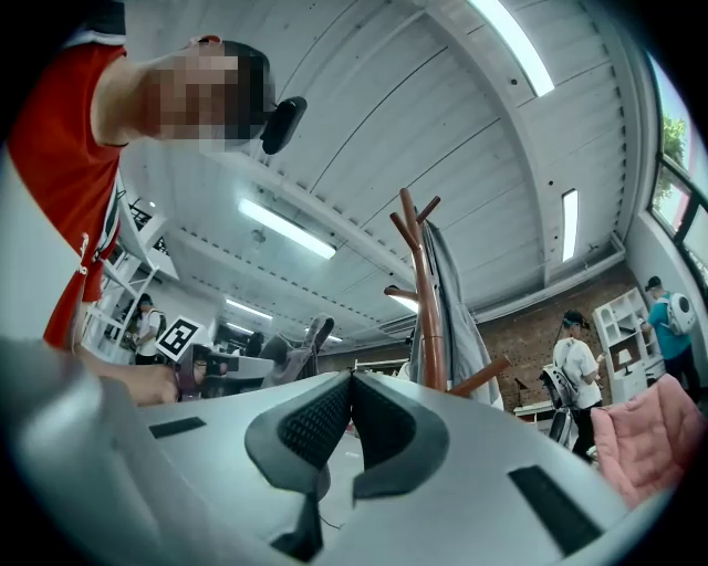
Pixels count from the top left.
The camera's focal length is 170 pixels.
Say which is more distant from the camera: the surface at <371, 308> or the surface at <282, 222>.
the surface at <371, 308>
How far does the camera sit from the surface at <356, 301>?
11.7 feet
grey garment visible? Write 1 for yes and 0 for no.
1
